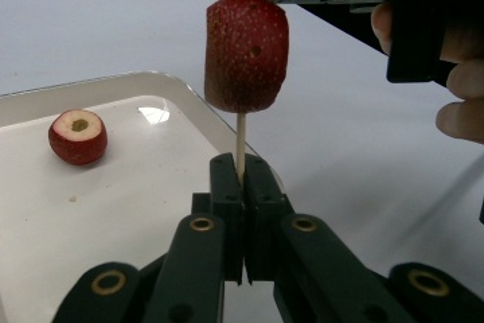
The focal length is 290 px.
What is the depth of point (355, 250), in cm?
16.7
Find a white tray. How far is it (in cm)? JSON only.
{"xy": [47, 218], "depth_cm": 14.4}
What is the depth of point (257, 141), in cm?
21.9
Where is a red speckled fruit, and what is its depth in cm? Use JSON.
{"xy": [78, 131], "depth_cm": 16.6}
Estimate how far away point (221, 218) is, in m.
0.072
